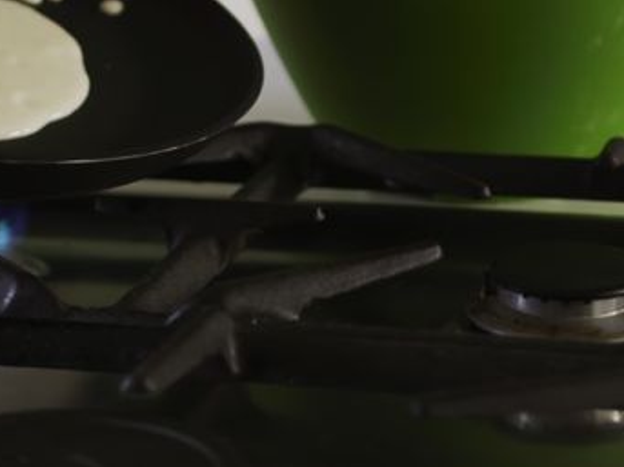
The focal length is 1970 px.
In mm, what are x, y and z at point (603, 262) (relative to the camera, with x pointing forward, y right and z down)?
(570, 82, 8)

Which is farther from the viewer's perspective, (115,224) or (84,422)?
(115,224)

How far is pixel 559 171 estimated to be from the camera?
2.22 ft

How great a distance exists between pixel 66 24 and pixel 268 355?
0.91ft

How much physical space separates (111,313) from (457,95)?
0.26 metres

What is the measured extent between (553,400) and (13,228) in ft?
0.86

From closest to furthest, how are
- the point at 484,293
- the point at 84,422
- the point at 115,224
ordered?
the point at 84,422 < the point at 484,293 < the point at 115,224

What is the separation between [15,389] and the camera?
1.77 feet

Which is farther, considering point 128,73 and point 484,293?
point 128,73

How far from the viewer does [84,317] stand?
51cm

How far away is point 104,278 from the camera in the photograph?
25.0 inches

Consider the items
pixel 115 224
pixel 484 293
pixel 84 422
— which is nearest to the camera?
pixel 84 422

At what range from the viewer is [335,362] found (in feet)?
1.62

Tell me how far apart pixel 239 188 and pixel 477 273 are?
0.37 ft

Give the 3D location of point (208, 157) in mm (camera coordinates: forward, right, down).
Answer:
(700, -37, -27)

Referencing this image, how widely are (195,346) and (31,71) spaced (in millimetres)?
219

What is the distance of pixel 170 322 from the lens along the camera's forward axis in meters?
0.51

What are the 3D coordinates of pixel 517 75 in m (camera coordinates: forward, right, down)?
(0.74, 0.08, -0.06)

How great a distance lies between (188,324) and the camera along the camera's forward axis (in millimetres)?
494

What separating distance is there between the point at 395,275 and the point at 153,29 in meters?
0.20

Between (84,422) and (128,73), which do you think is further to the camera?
(128,73)

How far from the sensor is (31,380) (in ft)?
1.80

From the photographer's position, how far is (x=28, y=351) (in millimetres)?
510
